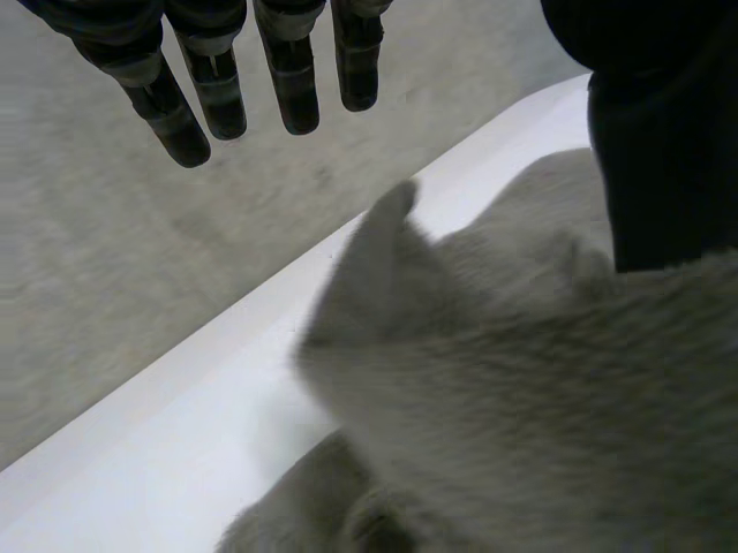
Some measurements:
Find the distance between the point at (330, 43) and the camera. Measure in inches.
Approximately 24.3 inches.

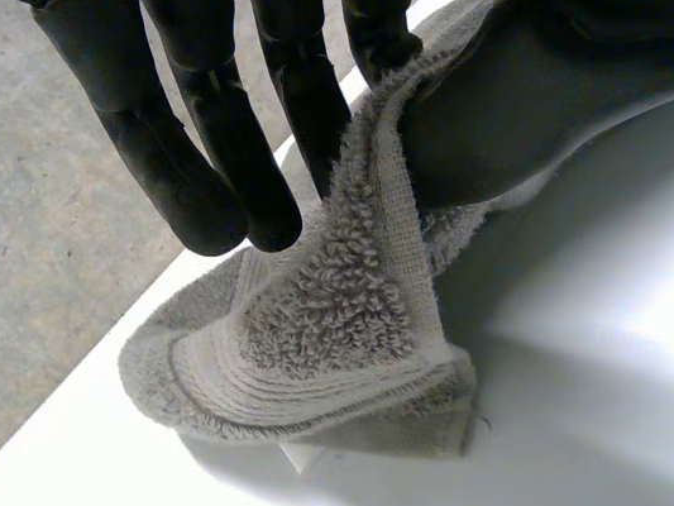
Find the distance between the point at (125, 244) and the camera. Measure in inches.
Approximately 25.6 inches.

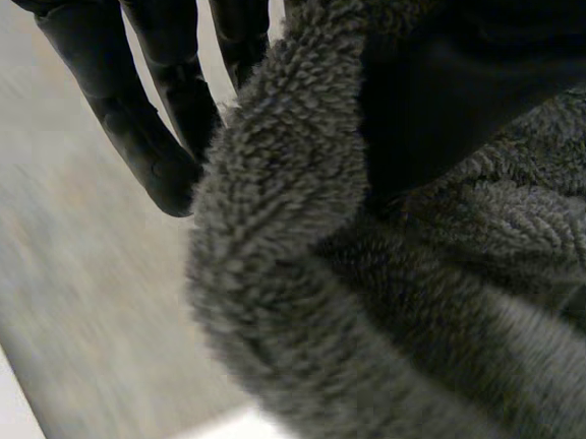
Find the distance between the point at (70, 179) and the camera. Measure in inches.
Approximately 23.0 inches.

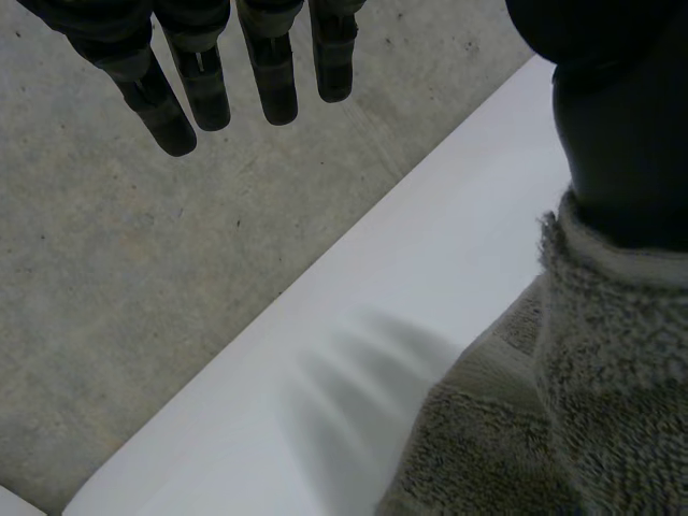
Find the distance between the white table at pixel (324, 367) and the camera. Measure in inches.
Approximately 13.0 inches.

